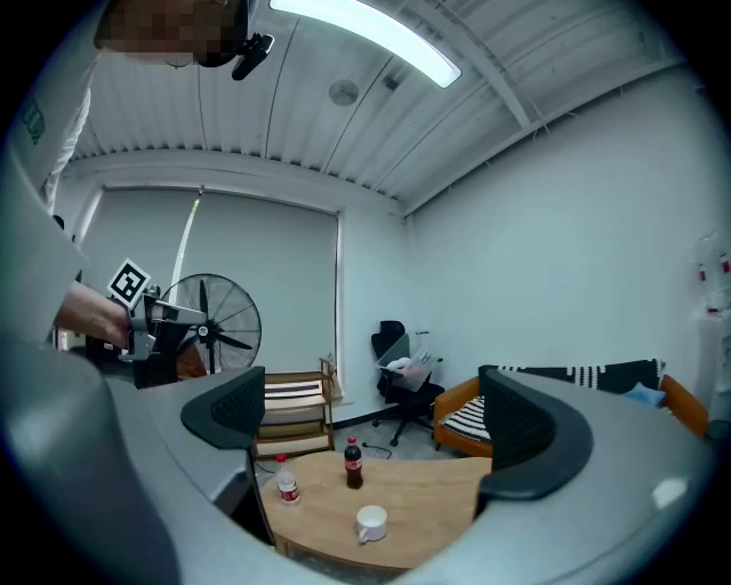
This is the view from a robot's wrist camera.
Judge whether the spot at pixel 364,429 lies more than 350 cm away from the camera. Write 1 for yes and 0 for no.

0

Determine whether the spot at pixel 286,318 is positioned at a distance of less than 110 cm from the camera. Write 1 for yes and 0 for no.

0

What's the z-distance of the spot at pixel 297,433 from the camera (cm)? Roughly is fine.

125

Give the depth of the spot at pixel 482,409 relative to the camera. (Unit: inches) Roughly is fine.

40

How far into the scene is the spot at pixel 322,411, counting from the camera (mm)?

1421

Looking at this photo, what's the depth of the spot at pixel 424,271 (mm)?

2257

